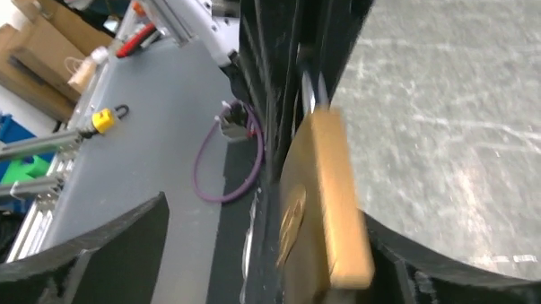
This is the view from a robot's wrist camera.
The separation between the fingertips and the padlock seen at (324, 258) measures 74 mm.
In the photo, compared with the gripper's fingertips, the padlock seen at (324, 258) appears lower.
